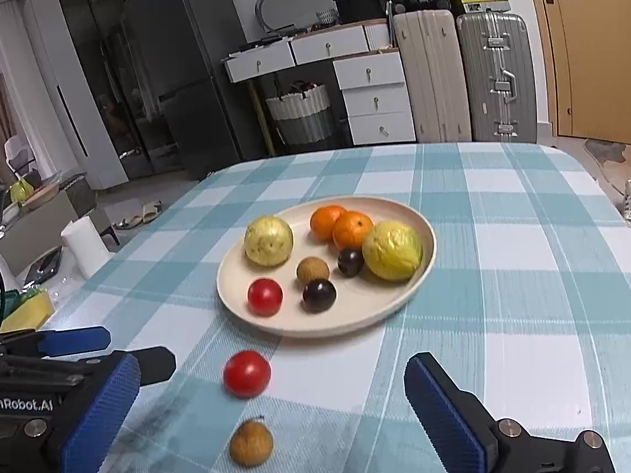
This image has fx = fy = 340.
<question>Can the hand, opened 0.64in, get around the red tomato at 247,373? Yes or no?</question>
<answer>No</answer>
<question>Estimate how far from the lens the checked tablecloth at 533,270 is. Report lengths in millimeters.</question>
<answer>Roughly 235mm</answer>
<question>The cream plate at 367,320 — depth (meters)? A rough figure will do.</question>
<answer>Roughly 0.23m</answer>
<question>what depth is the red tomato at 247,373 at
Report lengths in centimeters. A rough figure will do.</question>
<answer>Roughly 22cm</answer>
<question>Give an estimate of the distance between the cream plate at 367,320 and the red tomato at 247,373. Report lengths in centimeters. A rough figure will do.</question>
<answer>Roughly 9cm</answer>
